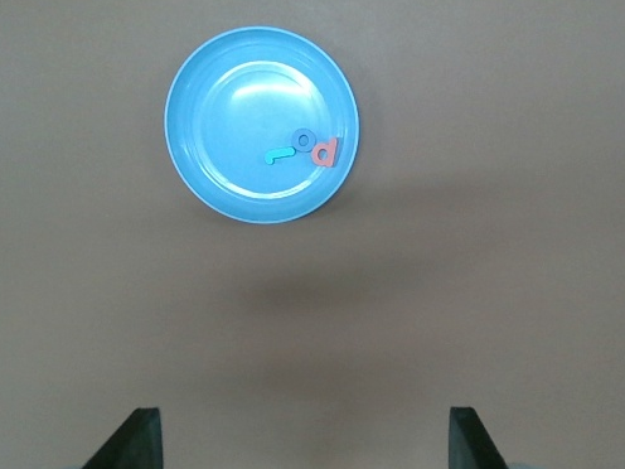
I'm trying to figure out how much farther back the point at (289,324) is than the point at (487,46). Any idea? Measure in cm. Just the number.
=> 8.4
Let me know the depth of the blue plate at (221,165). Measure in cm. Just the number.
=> 53.1
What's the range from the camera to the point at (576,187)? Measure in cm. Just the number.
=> 53.3
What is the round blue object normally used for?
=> It is normally used for serving or holding food.
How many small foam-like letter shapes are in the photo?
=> Three letter shapes
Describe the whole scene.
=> A round blue plate sits on a plain grey-brown surface, with a few small colourful letter shapes on it. Two dark gripper fingers show at the bottom edge of the view, and the rest of the surface is empty apart from soft shadows.
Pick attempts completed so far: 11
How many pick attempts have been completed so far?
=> 11 pick attempts have been completed so far.
